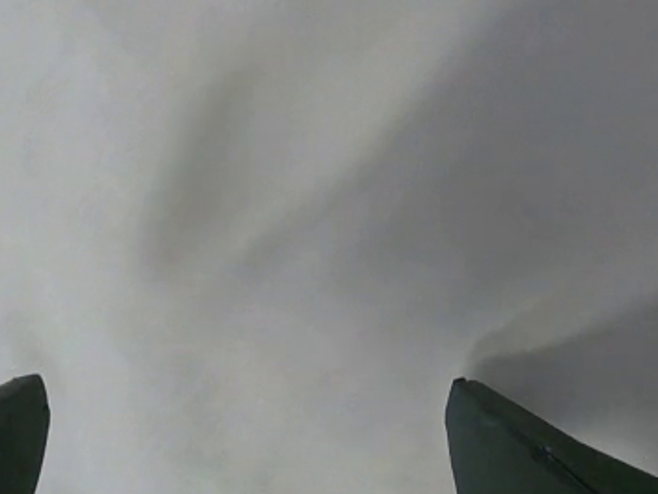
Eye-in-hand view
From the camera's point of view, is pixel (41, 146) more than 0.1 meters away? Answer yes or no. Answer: Yes
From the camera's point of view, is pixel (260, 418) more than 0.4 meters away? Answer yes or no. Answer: No
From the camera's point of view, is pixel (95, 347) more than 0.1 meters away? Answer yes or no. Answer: Yes
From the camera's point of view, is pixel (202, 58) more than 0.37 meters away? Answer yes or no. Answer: No
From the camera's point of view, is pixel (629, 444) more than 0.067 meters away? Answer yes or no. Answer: Yes
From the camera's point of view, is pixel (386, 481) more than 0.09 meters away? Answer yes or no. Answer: Yes
